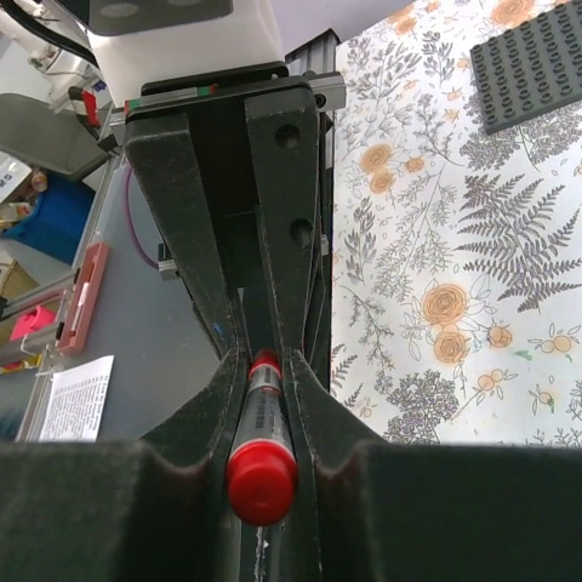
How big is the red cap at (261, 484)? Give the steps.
Real size: about 1.2 cm
Opposite edges: (261, 440), (261, 525)
Apparent size = 525 - 440 = 85 px
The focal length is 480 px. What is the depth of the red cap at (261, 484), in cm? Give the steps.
Distance = focal length * real size / apparent size = 480 * 1.2 / 85 = 6.8 cm
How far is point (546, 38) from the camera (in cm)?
46.7
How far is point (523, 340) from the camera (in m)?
0.37
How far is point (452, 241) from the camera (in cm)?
44.1
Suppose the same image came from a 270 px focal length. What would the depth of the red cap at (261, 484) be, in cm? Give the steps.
Distance = focal length * real size / apparent size = 270 * 1.2 / 85 = 3.8 cm
